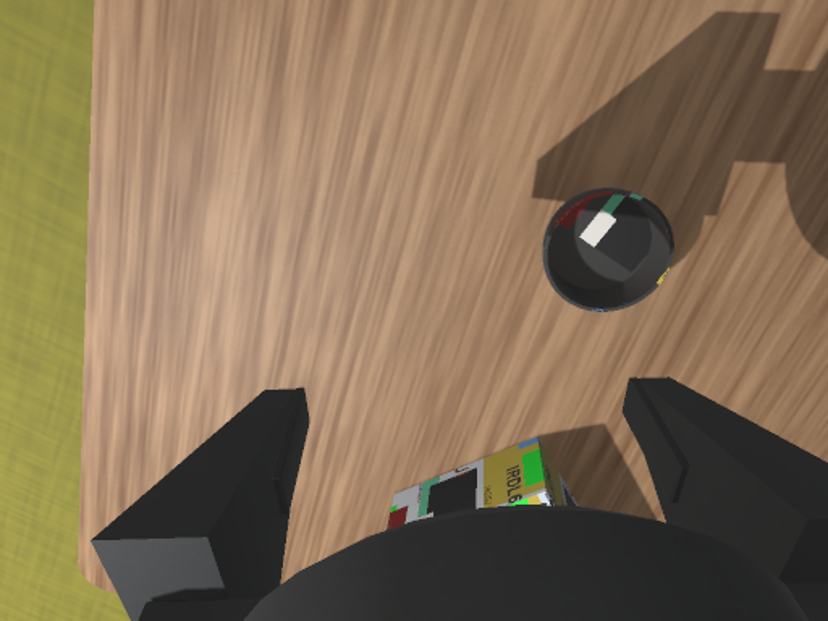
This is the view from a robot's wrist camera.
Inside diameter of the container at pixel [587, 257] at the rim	3.6 centimeters
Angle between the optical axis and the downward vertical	24 degrees
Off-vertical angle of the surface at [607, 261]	90 degrees
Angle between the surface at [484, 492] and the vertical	0 degrees
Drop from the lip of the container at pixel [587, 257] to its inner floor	1.4 centimeters
